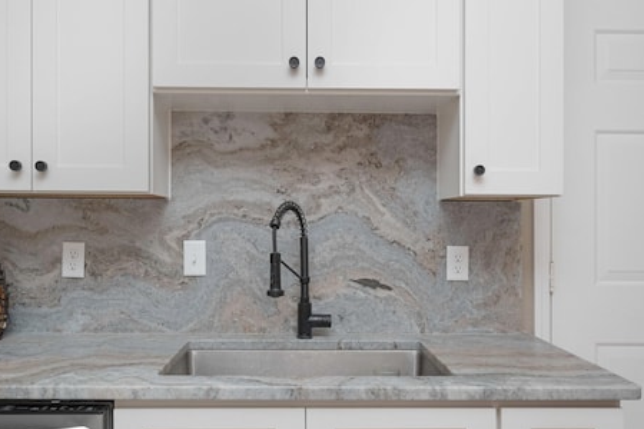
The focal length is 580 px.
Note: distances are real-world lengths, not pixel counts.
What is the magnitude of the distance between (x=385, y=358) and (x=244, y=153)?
0.83 m

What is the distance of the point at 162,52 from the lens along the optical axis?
1.62 m

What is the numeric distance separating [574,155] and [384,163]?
2.22 ft

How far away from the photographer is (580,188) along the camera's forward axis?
6.82 ft

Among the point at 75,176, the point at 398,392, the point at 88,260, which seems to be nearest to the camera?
the point at 398,392

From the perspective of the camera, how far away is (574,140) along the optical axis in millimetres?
2080

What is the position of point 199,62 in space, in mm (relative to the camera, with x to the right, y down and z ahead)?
(-345, -427, 1632)

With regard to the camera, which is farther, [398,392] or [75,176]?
[75,176]

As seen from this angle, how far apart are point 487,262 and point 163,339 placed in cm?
112

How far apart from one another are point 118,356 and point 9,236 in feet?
2.22

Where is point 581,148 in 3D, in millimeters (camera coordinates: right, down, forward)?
(902, -229, 2082)

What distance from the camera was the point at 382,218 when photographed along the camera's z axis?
78.0 inches

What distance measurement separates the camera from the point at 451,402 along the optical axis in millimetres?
1319

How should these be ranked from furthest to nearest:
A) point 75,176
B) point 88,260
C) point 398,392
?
point 88,260 → point 75,176 → point 398,392

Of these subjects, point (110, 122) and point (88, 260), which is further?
point (88, 260)

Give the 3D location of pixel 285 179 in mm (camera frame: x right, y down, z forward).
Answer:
(-126, -118, 1970)

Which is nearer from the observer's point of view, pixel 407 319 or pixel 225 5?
pixel 225 5

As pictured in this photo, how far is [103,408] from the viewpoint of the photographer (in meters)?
1.27

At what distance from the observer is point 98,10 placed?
163cm

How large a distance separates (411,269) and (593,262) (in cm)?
65

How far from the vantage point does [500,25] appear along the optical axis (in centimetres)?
170

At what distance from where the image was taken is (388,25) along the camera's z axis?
5.50 ft

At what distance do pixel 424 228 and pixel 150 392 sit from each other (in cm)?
109
